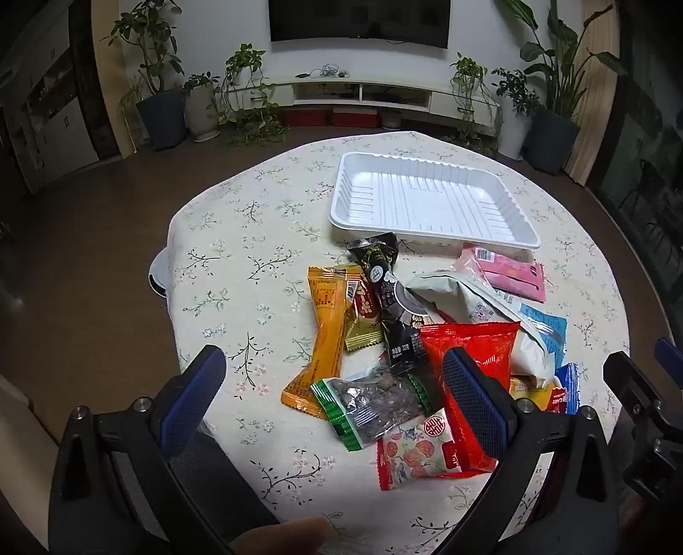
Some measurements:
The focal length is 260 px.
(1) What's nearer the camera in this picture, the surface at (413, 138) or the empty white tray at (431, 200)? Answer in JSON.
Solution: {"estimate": "empty white tray at (431, 200)"}
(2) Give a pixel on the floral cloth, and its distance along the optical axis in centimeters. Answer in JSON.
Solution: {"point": [239, 264], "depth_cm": 28}
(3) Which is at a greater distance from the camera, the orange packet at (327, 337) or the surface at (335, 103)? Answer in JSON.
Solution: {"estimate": "surface at (335, 103)"}
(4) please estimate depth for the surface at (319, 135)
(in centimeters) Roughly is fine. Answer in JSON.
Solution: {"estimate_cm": 172}
